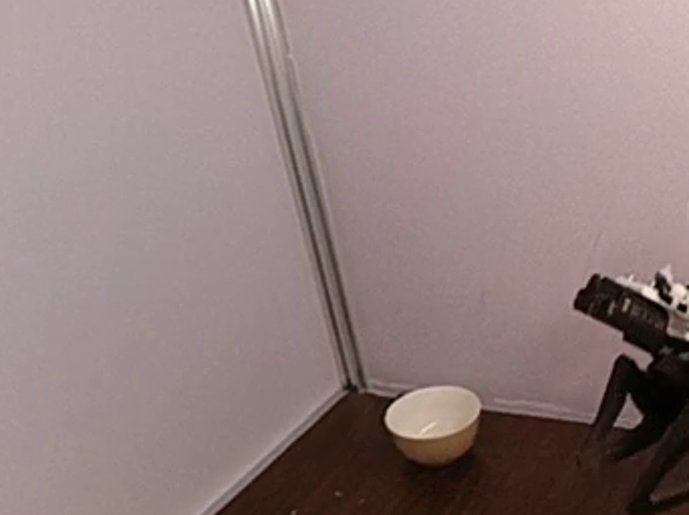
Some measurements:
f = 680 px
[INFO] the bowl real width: 0.11 metres
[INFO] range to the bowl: 0.83 metres
